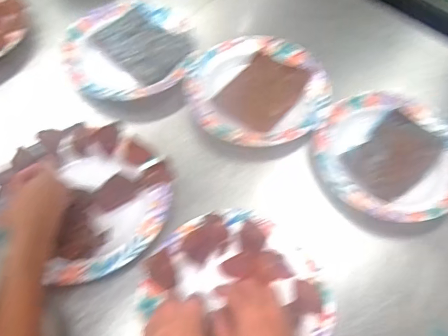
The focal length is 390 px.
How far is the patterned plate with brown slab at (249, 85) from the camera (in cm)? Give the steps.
Edges: (185, 91), (331, 91)
Real size ≈ 26.7 cm
Size in the image = 331 - 185 = 146 px
Depth = focal length × real size / size in the image = 390 × 26.7 / 146 = 71.3 cm
